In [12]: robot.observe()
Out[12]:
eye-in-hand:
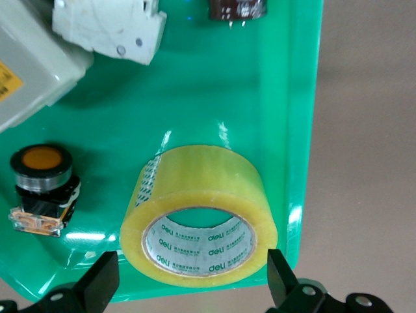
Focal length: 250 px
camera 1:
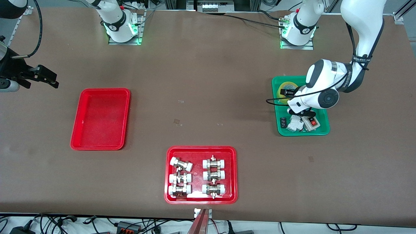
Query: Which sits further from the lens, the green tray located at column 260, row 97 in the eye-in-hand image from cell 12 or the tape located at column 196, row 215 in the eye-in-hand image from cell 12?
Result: The tape.
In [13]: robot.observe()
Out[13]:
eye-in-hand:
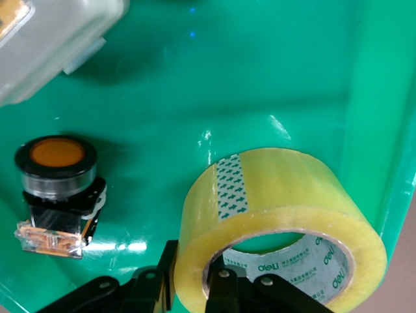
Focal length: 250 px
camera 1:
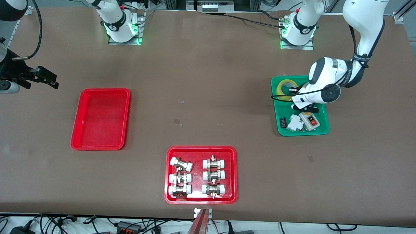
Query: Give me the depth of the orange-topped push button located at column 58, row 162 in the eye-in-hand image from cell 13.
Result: About 115 millimeters.
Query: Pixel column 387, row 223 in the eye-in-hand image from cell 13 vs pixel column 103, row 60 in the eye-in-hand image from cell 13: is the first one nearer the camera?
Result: Nope.
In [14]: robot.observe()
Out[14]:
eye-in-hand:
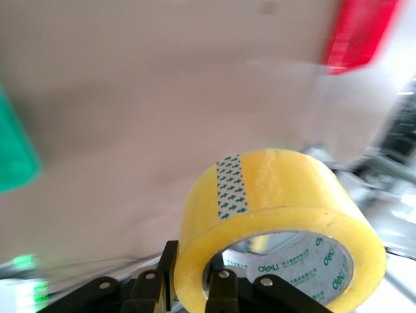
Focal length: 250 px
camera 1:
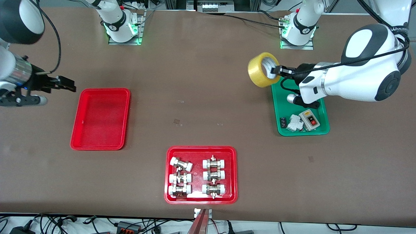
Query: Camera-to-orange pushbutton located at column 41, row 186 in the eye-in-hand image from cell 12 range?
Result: About 158 millimeters.
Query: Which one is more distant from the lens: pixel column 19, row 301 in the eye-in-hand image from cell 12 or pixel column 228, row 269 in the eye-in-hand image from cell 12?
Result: Pixel column 19, row 301 in the eye-in-hand image from cell 12.
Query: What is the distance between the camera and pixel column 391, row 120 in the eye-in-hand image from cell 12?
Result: About 181 millimeters.
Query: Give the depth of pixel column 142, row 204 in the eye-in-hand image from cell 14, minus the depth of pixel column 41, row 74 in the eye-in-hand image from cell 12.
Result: 547 millimeters.
